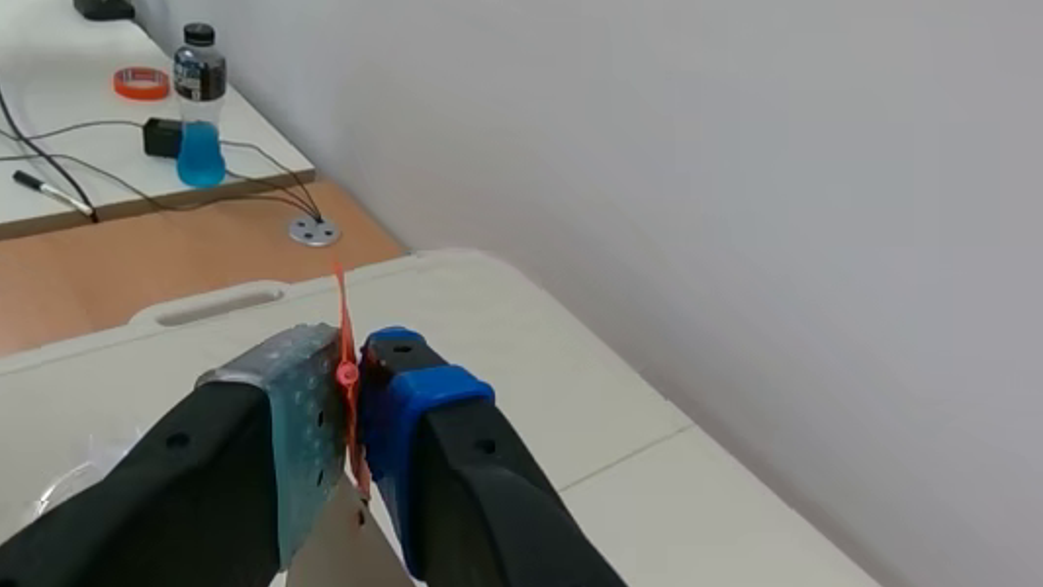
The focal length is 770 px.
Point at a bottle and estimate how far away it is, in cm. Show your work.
Pixel: (196, 61)
Endpoints: (200, 24), (200, 186)
Apparent span = 186 - 24 = 162 px
True span ≈ 22.6 cm
Depth = focal length × true span / apparent span = 770 × 22.6 / 162 = 107.4 cm
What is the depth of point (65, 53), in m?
1.359
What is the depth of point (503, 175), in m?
0.891
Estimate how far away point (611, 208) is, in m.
0.778
